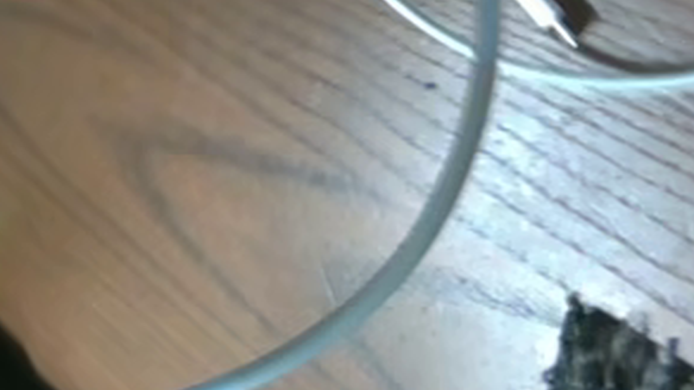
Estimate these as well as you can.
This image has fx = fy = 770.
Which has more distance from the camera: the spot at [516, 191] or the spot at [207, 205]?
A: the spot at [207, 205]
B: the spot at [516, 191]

A

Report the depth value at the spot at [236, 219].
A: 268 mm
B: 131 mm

A

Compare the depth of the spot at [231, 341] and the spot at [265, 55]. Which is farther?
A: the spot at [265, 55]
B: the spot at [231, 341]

B

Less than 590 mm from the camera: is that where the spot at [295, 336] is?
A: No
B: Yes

B

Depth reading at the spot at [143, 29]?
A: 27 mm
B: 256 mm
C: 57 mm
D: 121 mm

B

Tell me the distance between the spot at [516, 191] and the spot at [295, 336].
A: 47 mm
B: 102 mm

B

